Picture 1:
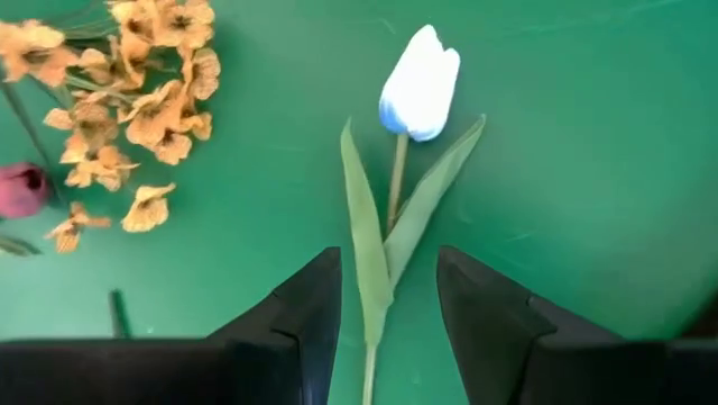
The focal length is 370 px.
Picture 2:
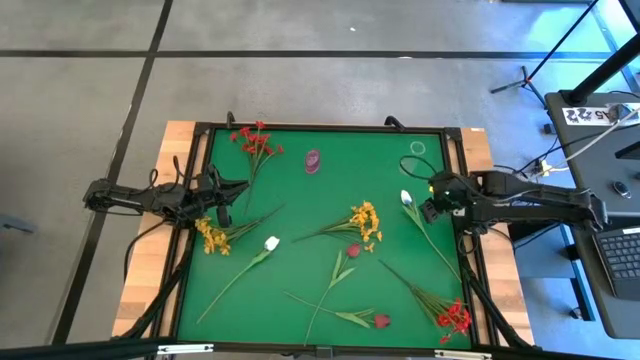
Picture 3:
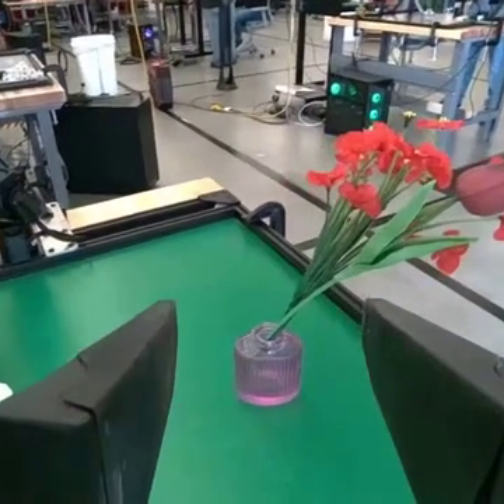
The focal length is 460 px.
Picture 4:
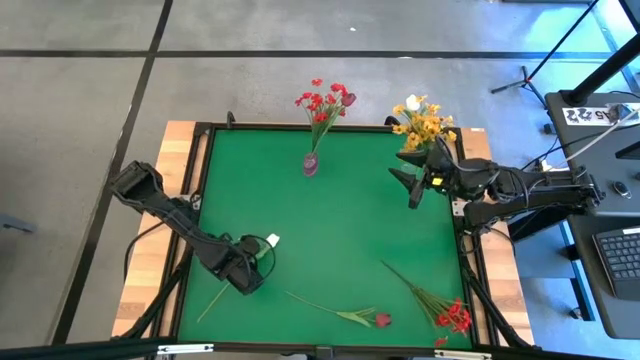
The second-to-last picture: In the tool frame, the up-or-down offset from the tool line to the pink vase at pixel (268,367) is 0.21m down.
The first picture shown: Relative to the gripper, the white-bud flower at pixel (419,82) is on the right.
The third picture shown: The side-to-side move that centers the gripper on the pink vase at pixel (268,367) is 0.03m to the right.
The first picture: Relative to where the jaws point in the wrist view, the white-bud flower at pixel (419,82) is 0.05m up.
